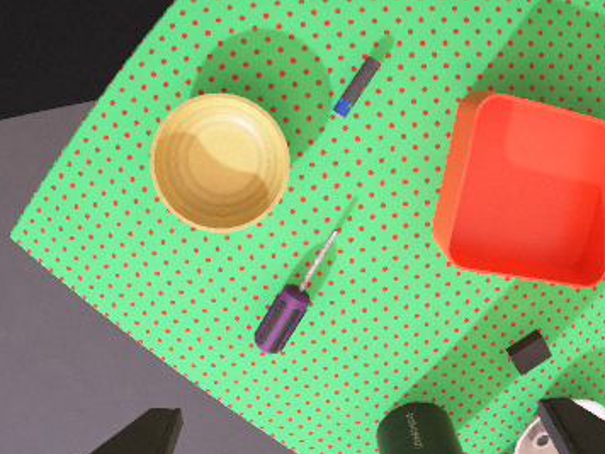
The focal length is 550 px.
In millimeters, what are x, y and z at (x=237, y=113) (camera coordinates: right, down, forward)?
(-43, -76, 360)

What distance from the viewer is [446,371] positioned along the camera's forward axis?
0.427m

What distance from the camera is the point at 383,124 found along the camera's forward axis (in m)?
0.372

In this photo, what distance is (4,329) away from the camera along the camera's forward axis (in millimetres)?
1148

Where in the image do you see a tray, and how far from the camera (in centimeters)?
(534, 191), 38.2 centimeters

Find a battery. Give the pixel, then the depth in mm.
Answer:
(356, 87), 355 mm

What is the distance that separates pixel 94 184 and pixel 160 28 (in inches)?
4.80

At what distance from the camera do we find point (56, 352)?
1163 mm

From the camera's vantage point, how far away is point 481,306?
0.411 m

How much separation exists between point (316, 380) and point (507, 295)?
0.540 feet

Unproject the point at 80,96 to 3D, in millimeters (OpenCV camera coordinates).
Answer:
(-329, -195, 759)

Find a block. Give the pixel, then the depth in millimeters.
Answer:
(529, 352), 408 millimeters

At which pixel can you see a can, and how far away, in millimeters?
(422,449), 371 millimeters

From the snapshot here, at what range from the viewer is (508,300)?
0.409m

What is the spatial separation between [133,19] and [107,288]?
1.525 feet

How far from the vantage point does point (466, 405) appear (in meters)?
0.437

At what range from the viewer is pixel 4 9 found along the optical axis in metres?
0.391

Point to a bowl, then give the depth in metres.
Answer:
[220,162], 0.375 metres

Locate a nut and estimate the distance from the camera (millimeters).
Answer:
(537, 441), 440 millimeters
